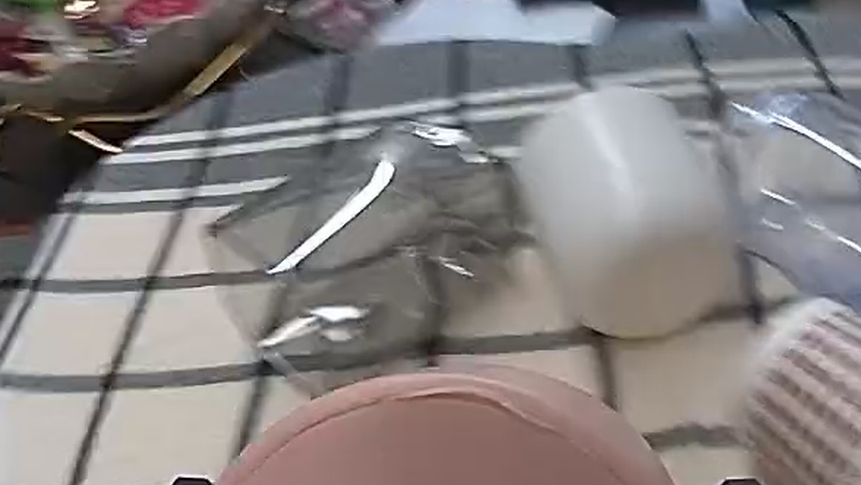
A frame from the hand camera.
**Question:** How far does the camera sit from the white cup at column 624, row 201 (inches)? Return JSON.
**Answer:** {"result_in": 11.2}

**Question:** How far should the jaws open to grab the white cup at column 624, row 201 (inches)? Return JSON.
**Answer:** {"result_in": 2.5}

